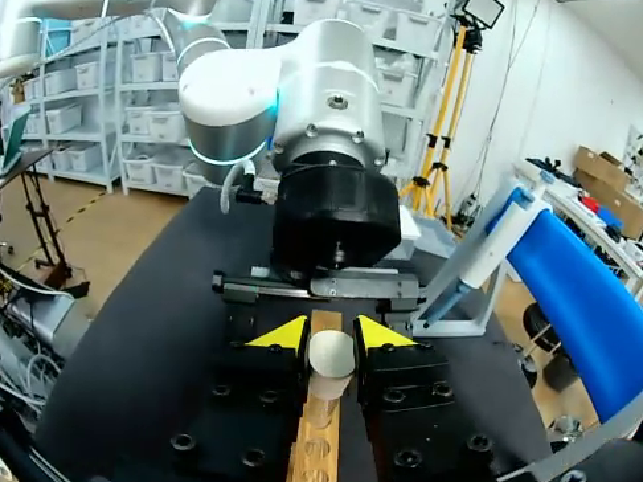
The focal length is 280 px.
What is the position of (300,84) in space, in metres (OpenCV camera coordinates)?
(-0.018, -0.130, 0.207)

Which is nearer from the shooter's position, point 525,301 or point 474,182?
point 525,301

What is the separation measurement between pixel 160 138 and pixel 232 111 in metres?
1.89

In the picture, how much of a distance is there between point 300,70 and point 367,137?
9.2 cm

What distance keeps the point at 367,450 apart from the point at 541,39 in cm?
314.6

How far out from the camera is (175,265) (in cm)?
46.1

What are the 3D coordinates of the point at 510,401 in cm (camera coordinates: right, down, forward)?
(27.7, 25.2, 29.7)

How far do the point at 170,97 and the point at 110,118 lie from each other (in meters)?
0.68

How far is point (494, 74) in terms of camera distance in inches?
68.90

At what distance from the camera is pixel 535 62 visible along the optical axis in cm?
161.3

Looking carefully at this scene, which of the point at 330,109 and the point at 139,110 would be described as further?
the point at 139,110

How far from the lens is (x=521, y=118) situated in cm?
193.8

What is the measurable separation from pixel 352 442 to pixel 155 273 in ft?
1.34

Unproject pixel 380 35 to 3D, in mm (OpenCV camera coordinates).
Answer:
(350, -1249, 1338)

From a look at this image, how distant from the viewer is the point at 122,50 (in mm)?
1353

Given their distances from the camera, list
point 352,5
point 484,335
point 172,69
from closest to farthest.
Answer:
point 484,335 → point 352,5 → point 172,69

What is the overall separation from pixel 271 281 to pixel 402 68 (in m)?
1.58

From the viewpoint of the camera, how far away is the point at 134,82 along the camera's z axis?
1.55 meters

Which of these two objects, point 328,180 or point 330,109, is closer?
point 328,180

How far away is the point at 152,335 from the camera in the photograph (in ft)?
1.10

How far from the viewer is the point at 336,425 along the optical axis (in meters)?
0.21

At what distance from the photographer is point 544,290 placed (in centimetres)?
18.9

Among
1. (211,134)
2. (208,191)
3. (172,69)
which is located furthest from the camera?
(172,69)
